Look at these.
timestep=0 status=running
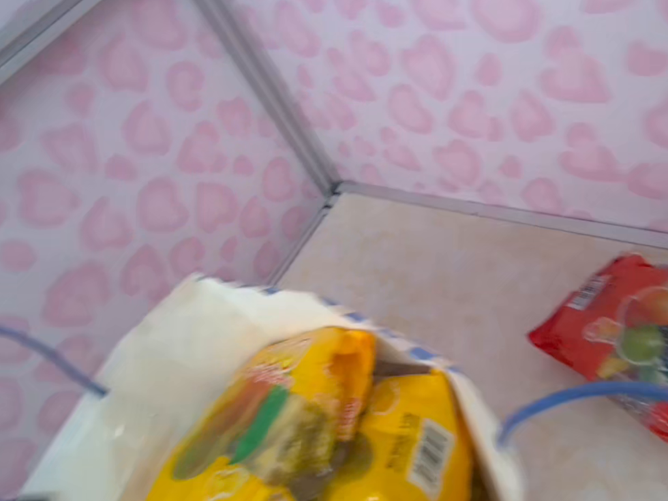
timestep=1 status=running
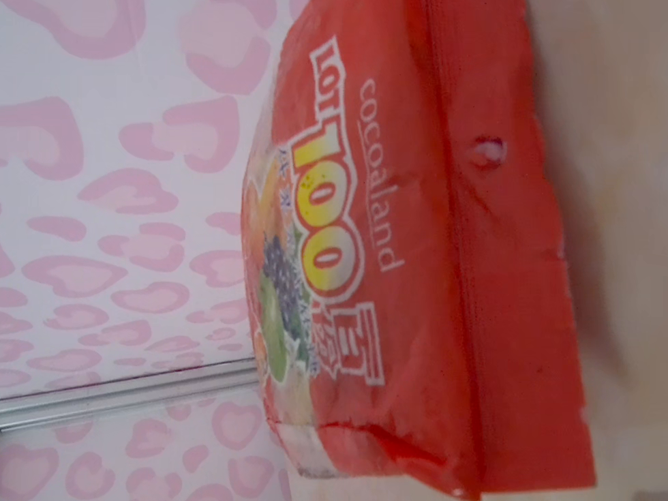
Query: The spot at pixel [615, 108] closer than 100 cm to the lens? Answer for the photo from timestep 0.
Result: yes
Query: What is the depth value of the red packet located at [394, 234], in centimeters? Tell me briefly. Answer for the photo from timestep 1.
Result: Roughly 9.7 cm from the viewpoint.
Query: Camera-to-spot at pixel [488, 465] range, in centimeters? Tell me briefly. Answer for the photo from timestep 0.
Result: Approximately 28.2 cm.
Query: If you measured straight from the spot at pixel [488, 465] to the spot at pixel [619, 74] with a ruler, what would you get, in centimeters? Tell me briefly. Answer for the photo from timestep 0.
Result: ~34.5 cm
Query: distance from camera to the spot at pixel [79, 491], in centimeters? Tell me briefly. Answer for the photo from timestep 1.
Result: The camera is 64.8 cm from the spot at pixel [79, 491].
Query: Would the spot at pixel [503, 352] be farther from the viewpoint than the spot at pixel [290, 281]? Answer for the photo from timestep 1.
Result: no
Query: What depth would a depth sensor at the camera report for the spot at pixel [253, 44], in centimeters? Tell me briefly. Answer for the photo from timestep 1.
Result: 28.9 cm.
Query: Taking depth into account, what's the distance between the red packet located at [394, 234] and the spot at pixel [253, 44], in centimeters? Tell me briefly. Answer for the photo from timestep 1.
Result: 22.8 cm
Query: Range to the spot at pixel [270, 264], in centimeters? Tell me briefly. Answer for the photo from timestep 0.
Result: It's about 83.8 cm away.
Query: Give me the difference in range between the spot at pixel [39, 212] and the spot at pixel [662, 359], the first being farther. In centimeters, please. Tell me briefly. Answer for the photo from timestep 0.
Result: The spot at pixel [39, 212] is 27.0 cm farther back.
